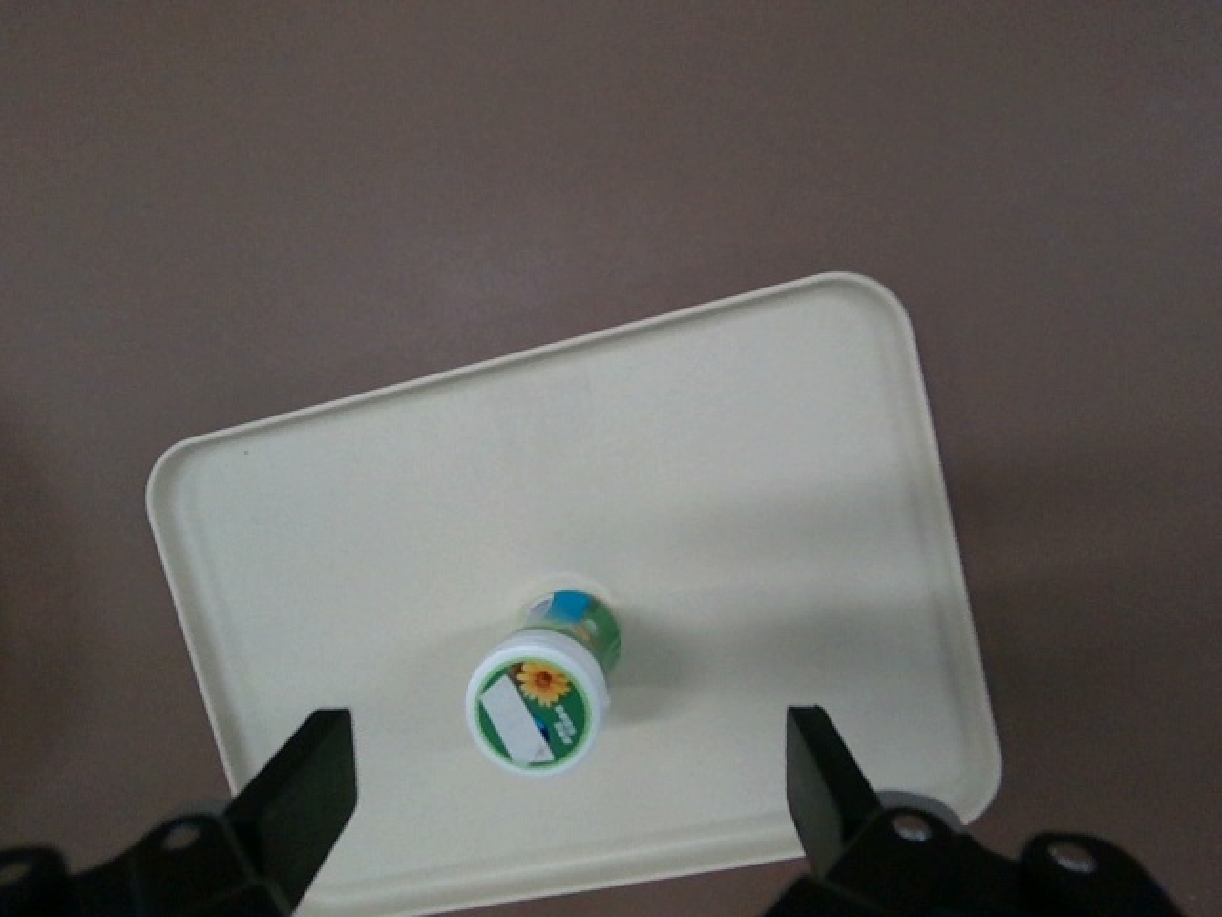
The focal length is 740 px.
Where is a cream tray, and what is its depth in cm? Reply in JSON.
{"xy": [764, 478], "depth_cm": 34.7}
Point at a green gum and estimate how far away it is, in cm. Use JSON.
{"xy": [543, 700], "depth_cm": 28.3}
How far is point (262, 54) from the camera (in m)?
0.354
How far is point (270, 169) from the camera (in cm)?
35.9
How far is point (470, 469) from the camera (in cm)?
36.2
